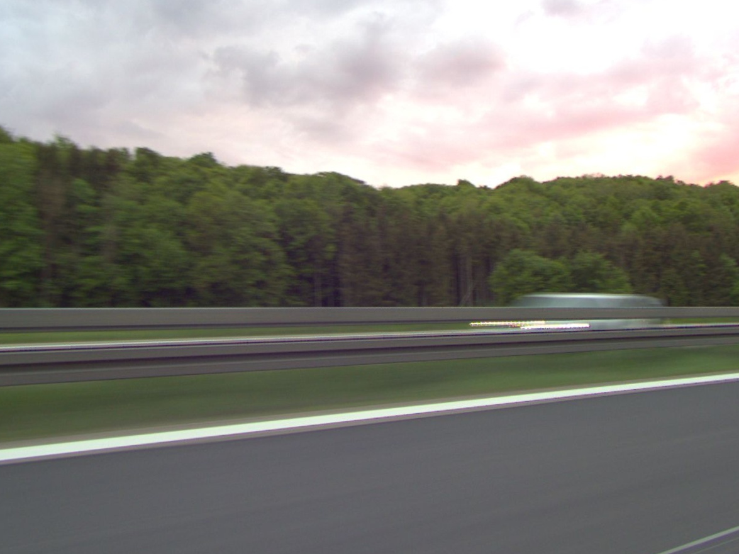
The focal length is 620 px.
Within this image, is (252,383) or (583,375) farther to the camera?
(583,375)

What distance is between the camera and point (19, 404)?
20.1ft

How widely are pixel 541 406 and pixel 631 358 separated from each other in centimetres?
507

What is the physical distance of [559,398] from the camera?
880 centimetres

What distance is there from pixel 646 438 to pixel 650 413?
5.06ft

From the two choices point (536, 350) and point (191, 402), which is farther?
point (536, 350)

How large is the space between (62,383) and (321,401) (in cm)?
316

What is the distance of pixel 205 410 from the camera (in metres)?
7.08

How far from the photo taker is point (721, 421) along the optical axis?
305 inches

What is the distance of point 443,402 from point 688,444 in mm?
2786

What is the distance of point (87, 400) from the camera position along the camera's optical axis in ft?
23.5

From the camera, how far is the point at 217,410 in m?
6.94

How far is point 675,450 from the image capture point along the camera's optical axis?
249 inches

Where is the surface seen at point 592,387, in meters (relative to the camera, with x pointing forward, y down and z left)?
(9.93, 1.65, -3.42)

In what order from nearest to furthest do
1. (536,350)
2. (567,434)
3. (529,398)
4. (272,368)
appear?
(567,434) < (272,368) < (529,398) < (536,350)

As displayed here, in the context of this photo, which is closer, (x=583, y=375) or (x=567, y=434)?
(x=567, y=434)

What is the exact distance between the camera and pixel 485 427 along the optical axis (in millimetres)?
6929

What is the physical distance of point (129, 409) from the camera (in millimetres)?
7010

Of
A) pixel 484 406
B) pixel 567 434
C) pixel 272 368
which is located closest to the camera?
pixel 567 434

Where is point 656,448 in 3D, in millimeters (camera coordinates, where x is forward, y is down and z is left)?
(6368, 1622, -2812)

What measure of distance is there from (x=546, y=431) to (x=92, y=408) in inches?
198

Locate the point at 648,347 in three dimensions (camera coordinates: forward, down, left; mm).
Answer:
(11802, 1233, -5044)

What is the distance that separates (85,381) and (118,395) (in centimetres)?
118
